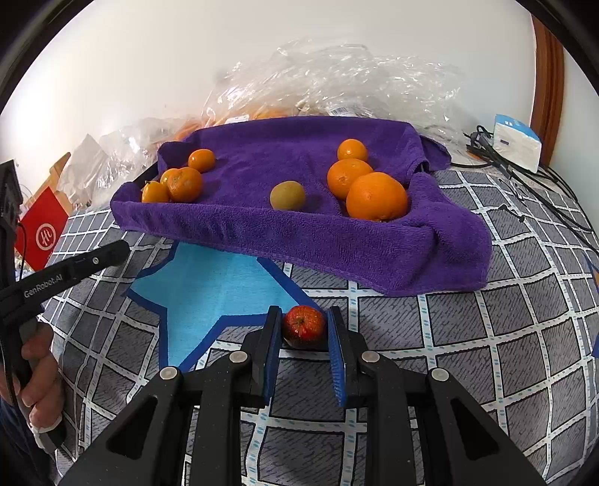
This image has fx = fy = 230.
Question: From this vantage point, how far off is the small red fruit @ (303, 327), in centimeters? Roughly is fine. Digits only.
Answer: 11

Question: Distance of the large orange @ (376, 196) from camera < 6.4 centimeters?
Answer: no

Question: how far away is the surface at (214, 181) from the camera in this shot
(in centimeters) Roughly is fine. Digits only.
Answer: 24

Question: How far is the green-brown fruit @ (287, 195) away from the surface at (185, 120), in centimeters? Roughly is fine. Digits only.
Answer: 36

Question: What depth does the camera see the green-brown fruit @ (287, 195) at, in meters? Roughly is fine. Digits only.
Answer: 0.17

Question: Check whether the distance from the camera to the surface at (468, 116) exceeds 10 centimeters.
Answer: yes

